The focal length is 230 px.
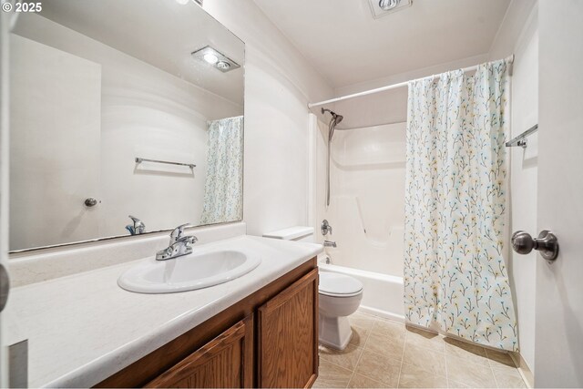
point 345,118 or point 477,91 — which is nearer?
point 477,91

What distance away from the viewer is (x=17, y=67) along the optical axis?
0.68m

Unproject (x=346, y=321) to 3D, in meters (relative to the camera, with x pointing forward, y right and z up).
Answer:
(1.67, 0.41, -0.94)

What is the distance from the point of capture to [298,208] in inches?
84.5

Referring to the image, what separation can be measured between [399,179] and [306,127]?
1162mm

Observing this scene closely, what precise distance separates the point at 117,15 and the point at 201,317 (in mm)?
1217

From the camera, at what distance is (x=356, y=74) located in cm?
253

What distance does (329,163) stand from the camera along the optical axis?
2.63 meters

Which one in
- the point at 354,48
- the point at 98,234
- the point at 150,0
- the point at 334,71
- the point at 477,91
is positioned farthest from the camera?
the point at 334,71

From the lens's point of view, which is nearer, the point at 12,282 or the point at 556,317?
the point at 556,317

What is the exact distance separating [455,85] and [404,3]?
694mm

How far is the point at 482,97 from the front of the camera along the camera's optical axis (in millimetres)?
1620

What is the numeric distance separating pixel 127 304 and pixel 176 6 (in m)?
1.34

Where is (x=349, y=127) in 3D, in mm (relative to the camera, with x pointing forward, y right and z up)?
(2803, 719, 838)

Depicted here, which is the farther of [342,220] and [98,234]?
[342,220]

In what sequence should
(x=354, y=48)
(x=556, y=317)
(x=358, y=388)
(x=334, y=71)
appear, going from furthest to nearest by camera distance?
(x=334, y=71) > (x=354, y=48) > (x=358, y=388) > (x=556, y=317)

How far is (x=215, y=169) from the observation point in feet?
4.36

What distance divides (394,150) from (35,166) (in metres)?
2.66

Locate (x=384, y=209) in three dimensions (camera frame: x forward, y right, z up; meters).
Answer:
(2.54, 1.05, -0.16)

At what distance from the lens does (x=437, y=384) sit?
1271mm

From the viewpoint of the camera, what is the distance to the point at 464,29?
5.98 feet

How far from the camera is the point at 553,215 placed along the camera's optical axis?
19.3 inches

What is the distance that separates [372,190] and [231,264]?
1.99 meters
